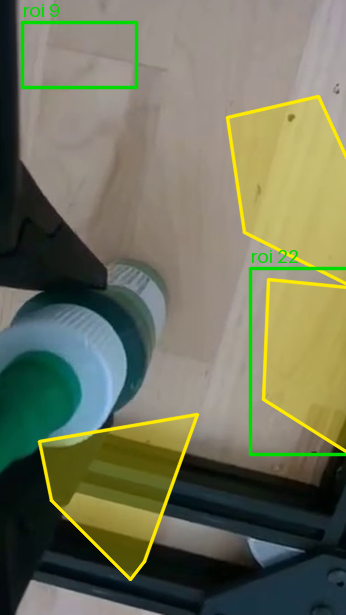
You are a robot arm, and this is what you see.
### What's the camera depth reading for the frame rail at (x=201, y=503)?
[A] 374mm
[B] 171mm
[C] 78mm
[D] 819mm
B

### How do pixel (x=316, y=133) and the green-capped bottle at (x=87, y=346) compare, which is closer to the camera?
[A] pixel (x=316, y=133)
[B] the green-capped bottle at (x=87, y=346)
B

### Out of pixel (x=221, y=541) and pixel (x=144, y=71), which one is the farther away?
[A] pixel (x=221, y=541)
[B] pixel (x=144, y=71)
A

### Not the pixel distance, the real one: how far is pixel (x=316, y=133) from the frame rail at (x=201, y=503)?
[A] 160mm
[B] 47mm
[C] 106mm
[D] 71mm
A

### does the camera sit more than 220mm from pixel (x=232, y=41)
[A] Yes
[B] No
B

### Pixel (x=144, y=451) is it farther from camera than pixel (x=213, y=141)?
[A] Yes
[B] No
A

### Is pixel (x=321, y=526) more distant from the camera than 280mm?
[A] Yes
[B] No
B

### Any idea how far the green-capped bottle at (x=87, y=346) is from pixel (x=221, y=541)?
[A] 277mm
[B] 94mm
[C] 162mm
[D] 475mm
C

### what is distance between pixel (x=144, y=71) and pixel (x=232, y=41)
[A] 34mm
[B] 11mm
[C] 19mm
A

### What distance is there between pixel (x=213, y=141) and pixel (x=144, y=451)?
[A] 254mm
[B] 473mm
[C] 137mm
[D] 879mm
C

